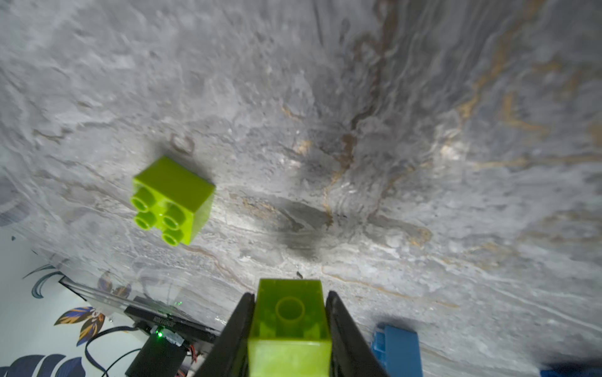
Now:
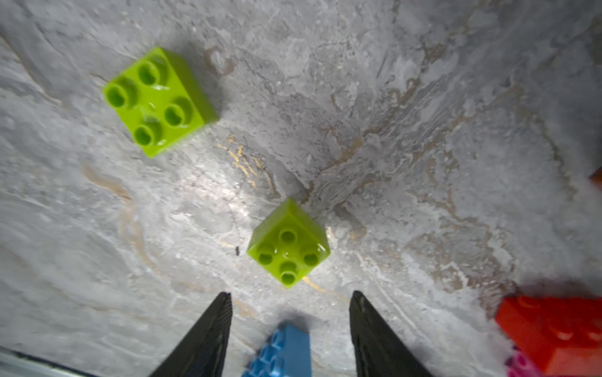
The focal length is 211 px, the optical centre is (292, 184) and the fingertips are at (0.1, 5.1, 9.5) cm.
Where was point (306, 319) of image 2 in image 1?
[405, 321]
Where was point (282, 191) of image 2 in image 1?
[302, 221]
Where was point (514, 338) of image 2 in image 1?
out of view
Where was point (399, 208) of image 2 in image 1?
[474, 192]
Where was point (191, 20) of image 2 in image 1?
[146, 126]
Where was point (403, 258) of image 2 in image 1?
[523, 252]
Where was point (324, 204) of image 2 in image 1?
[353, 219]
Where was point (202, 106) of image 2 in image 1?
[189, 194]
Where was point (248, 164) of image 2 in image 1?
[259, 209]
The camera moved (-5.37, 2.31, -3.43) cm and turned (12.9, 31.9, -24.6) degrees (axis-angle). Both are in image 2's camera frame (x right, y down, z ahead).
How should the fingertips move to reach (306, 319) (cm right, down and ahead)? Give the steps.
In image 1: (405, 321)
Lens distortion: small
Without the rotation = (405, 321) rotated by (-12.9, -31.9, 24.6) degrees = (204, 405)
Disparity in x = 204 − 306 = -102 px
Pixels from centre = 204 − 292 = -88 px
Depth = (focal length × move right − pixels from centre × move ahead) ÷ disparity = (211 × (-5.37) − (-88) × (-3.43)) ÷ (-102) = (-1133.07 − 301.84) ÷ (-102) = -1434.91 ÷ (-102) = 14.1 cm
Right of the camera ≈ 1.0 cm
Down from the camera ≈ 8.4 cm
Offset = (right, down, depth) − fingertips = (1.0, 8.4, 14.1) − (0.1, 5.1, 9.5) = (0.9, 3.3, 4.6) cm
Would the fingertips close on that exact spot? no
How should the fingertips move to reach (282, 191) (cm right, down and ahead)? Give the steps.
In image 1: (302, 221)
Lens distortion: small
Without the rotation = (302, 221) rotated by (-12.9, -31.9, 24.6) degrees = (139, 255)
Disparity in x = 139 − 282 = -143 px
Pixels from centre = 139 − 292 = -153 px
Depth = (focal length × move right − pixels from centre × move ahead) ÷ disparity = (211 × (-5.37) − (-153) × (-3.43)) ÷ (-143) = (-1133.07 − 524.79) ÷ (-143) = -1657.86 ÷ (-143) = 11.6 cm
Right of the camera = (x − centre x) × depth ÷ focal length = (282 − 292) × 11.6 ÷ 211 = -0.5 cm
Down from the camera = (y − centre y) × depth ÷ focal length = (191 − 184) × 11.6 ÷ 211 = 0.4 cm
Offset = (right, down, depth) − fingertips = (-0.5, 0.4, 11.6) − (0.1, 5.1, 9.5) = (-0.6, -4.7, 2.1) cm
Would the fingertips close on that exact spot? no
